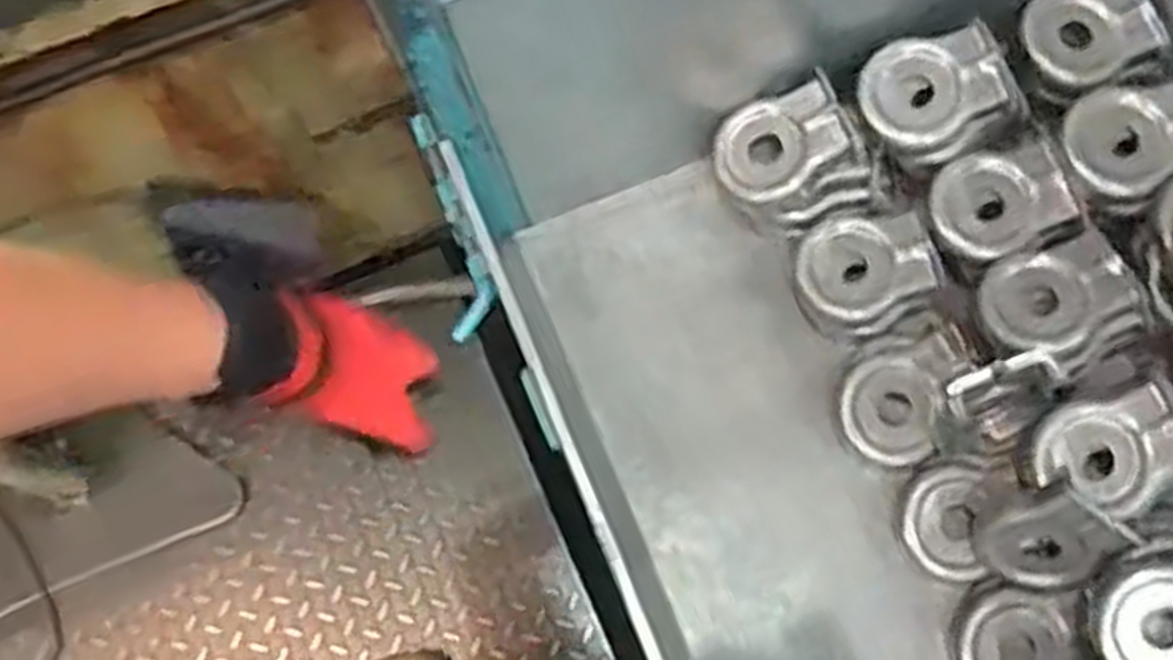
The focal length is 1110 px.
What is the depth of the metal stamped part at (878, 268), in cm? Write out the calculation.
Opposite edges: (792, 273), (945, 274)
Physical size ≈ 13.7 cm
Apparent size = sqrt((945 - 792)^2 + (274 - 273)^2) = 153 px
Distance = focal length * physical size / apparent size = 1110 * 13.7 / 153 = 99.4 cm
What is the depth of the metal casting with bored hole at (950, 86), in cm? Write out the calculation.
Opposite edges: (869, 129), (1003, 49)
Physical size ≈ 13.7 cm
Apparent size = sqrt((1003 - 869)^2 + (129 - 49)^2) = 156 px
Distance = focal length * physical size / apparent size = 1110 * 13.7 / 156 = 97.5 cm
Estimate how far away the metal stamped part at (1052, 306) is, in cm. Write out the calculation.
Opposite edges: (983, 333), (1137, 279)
Physical size ≈ 13.8 cm
Apparent size = sqrt((1137 - 983)^2 + (333 - 279)^2) = 163 px
Distance = focal length * physical size / apparent size = 1110 * 13.8 / 163 = 94.0 cm
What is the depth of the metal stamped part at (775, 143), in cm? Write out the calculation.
Opposite edges: (716, 179), (846, 114)
Physical size ≈ 12.8 cm
Apparent size = sqrt((846 - 716)^2 + (179 - 114)^2) = 145 px
Distance = focal length * physical size / apparent size = 1110 * 12.8 / 145 = 98.0 cm
